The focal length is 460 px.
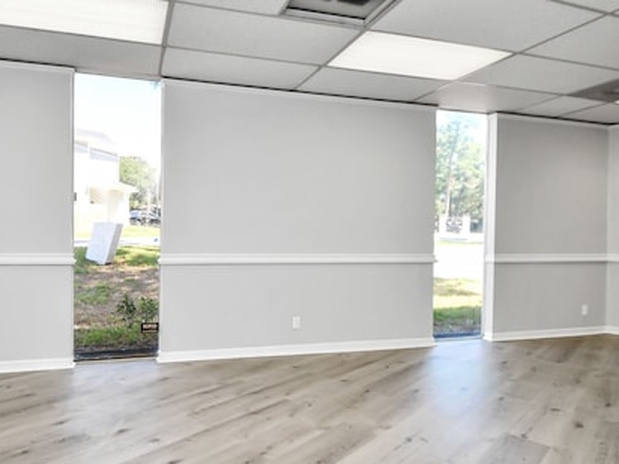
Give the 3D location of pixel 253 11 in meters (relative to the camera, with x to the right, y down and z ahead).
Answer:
(-0.36, -1.36, 2.82)

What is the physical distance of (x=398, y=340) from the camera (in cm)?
496

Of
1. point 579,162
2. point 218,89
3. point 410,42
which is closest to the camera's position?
point 410,42

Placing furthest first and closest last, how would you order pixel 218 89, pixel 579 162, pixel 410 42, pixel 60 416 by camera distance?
pixel 579 162
pixel 218 89
pixel 410 42
pixel 60 416

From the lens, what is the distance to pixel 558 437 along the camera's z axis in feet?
9.78

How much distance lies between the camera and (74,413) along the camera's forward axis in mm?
2780

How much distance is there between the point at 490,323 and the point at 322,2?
4.08 metres

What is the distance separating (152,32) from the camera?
10.1ft

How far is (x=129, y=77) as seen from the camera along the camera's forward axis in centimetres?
391

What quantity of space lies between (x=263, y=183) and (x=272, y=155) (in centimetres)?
29

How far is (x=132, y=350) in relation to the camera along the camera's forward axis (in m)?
4.14

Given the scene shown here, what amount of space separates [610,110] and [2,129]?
601 cm

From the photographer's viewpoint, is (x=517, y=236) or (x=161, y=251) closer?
(x=161, y=251)

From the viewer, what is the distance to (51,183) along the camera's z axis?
3.58m

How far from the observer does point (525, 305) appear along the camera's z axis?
568cm

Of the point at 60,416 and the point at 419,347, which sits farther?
the point at 419,347

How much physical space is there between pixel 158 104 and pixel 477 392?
3.60 metres

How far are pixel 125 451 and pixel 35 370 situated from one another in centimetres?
172

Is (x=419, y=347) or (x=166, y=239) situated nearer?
(x=166, y=239)

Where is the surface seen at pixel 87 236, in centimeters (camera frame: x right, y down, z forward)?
(-210, 4, 409)

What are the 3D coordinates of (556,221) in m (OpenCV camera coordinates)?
(2.83, -0.12, 5.83)

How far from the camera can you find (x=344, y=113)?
4706 millimetres

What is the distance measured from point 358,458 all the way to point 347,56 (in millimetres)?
2813
